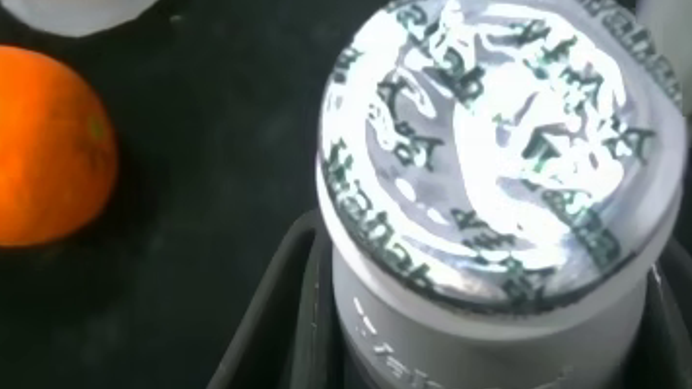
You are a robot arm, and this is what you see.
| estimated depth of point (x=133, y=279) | 0.259 m |
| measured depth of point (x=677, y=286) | 0.107 m |
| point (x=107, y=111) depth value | 0.287 m |
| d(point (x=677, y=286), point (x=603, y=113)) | 0.047 m |
